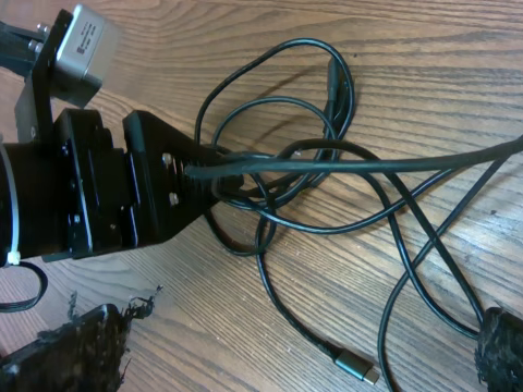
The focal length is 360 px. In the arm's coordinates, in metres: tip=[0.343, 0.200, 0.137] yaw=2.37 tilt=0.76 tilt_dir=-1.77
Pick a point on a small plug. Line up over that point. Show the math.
Small plug: at (359, 366)
Going straight down, the gripper lands at: (413, 289)
Gap right in the picture ≈ -0.038 m
Gap up in the picture ≈ -0.050 m
Picture right, in the arm's axes = (cos(yaw), sin(yaw)) = (cos(2.37), sin(2.37)) = (-0.717, 0.697)
Picture up, in the arm's axes = (-sin(yaw), cos(yaw)) = (-0.697, -0.717)
Move = gap right · picture right + gap up · picture up = -0.038 · (-0.717, 0.697) + (-0.050) · (-0.697, -0.717) = (0.062, 0.009) m
Goal = tip + move = (0.343, 0.200) + (0.062, 0.009) = (0.405, 0.209) m
Length of the move = √(0.062² + 0.009²) = 0.063 m
Lined up before the move (within 0.02 m)? 0.063 ≥ 0.02, so no
